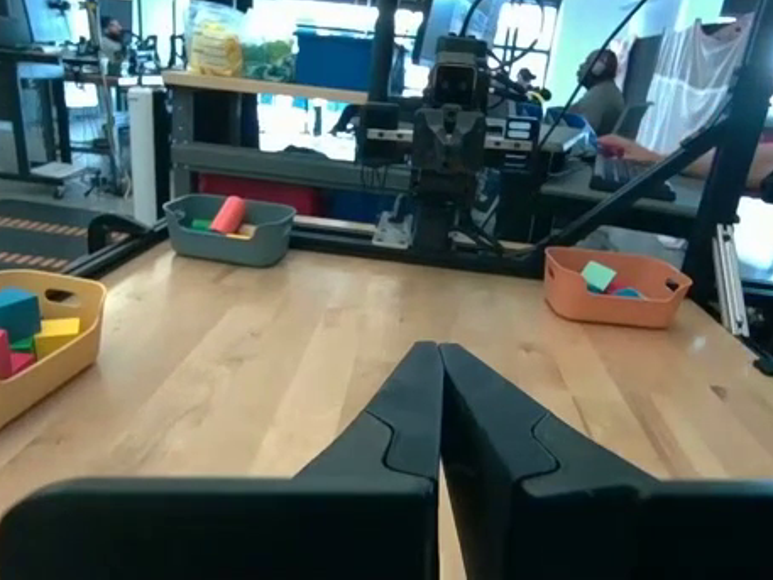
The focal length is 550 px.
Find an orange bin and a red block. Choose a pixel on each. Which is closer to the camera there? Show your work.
Orange bin: pixel (648, 274), depth ≈ 68.6 cm
Red block: pixel (21, 359), depth ≈ 37.8 cm
Comparison: 37.8 < 68.6
Answer: red block
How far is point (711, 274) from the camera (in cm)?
71.5
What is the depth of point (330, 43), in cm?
218.9
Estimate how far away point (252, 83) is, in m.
2.166
